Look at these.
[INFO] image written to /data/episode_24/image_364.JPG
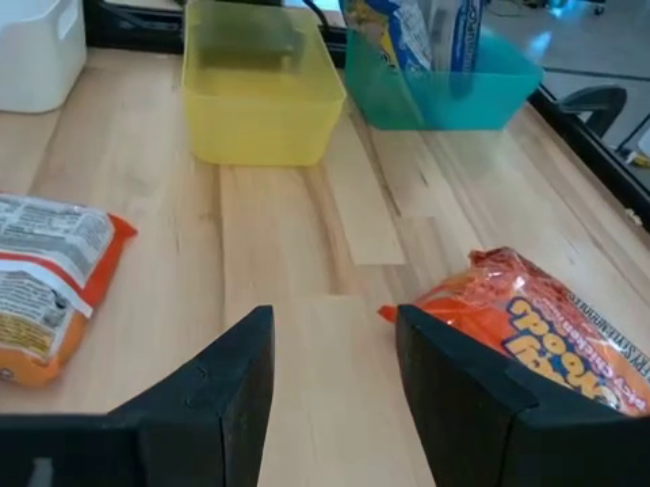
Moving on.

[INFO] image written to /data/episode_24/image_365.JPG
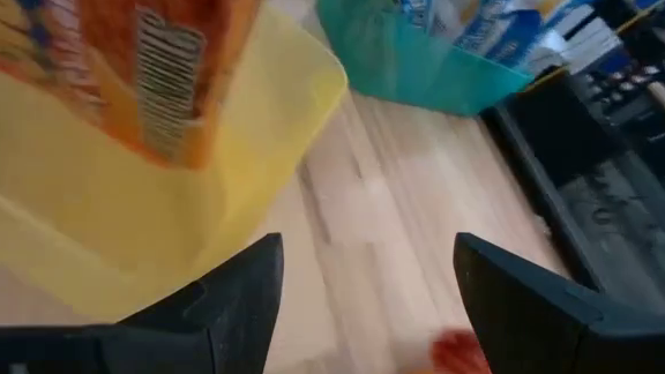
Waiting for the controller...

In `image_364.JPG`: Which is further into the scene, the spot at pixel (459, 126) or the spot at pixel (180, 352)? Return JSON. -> {"estimate": "spot at pixel (459, 126)"}
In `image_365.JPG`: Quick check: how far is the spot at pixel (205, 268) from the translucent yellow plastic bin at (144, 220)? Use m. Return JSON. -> {"estimate_m": 0.031}
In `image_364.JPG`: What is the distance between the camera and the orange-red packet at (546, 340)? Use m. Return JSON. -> {"estimate_m": 0.254}
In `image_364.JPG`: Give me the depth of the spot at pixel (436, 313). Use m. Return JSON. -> {"estimate_m": 0.256}
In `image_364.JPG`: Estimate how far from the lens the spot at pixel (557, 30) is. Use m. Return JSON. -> {"estimate_m": 3.435}
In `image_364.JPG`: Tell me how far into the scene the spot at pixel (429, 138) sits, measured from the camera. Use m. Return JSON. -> {"estimate_m": 0.457}
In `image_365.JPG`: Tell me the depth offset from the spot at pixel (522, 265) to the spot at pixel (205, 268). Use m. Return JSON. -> {"estimate_m": 0.075}
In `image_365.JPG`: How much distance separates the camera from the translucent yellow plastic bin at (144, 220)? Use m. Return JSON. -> {"estimate_m": 0.152}
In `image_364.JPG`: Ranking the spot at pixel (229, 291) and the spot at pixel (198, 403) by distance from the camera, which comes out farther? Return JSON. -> {"estimate": "spot at pixel (229, 291)"}
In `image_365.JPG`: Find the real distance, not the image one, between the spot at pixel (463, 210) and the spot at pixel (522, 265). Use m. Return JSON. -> {"estimate_m": 0.212}
